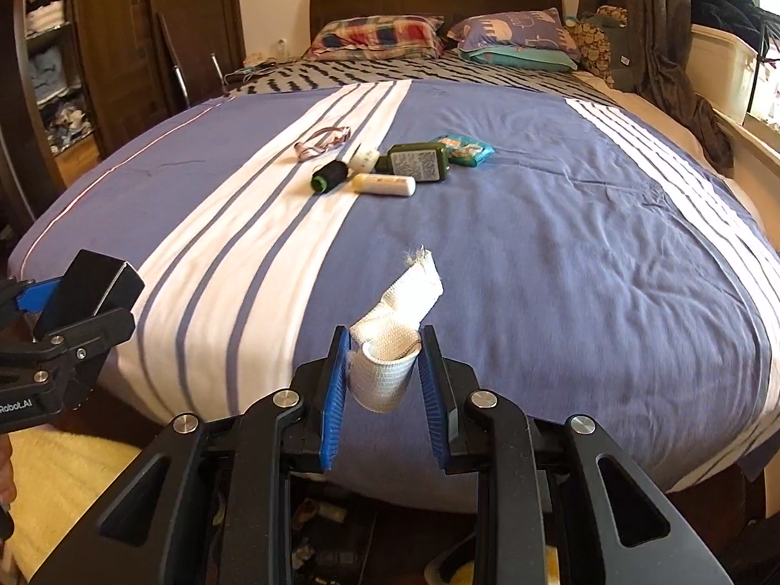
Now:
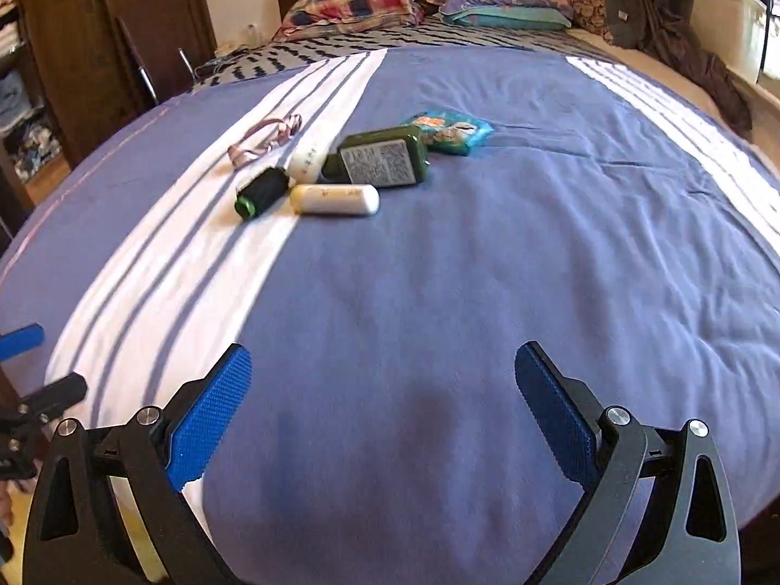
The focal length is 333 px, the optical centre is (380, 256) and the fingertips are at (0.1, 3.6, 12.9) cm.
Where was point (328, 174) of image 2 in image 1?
[378, 168]
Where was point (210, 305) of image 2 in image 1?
[299, 241]
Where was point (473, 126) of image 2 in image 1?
[480, 147]
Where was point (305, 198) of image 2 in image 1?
[364, 182]
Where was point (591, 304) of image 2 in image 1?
[548, 250]
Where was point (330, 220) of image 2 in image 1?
[380, 198]
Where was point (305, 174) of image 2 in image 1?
[363, 167]
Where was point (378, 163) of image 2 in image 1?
[416, 165]
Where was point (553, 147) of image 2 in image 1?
[538, 167]
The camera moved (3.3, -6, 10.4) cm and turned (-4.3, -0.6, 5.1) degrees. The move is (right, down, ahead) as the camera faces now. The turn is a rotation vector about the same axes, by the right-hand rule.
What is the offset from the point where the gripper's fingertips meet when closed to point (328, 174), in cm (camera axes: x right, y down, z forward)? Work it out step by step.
In image 1: (378, 168)
Lens distortion: small
Without the rotation = (378, 168) rotated by (4.3, 0.6, -5.1) degrees = (372, 141)
Disparity in x = 372 - 328 = 44 px
Pixels from centre = 372 - 380 = -8 px
Depth = (focal length * move right - pixels from centre * move ahead) / disparity = (333 * 3.3 - (-8) * 10.4) / 44 = (1098.9 - (-83.2)) / 44 = 1182.1 / 44 = 26.9 cm
Right of the camera ~ -4.3 cm
Down from the camera ~ -6.9 cm
Offset = (right, down, depth) - fingertips = (-4.3, -6.9, 26.9) - (0.1, 3.6, 12.9) = (-4.4, -10.5, 14.0) cm
Would the fingertips close on that exact spot? no
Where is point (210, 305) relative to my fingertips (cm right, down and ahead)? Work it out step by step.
In image 1: (299, 241)
Lens distortion: too large to triangulate
Depth ~ 18.3 cm
Right of the camera ~ -10.4 cm
Down from the camera ~ 3.0 cm
Offset = (right, down, depth) - fingertips = (-10.4, 3.0, 18.3) - (0.1, 3.6, 12.9) = (-10.5, -0.6, 5.4) cm
Would the fingertips close on that exact spot? no
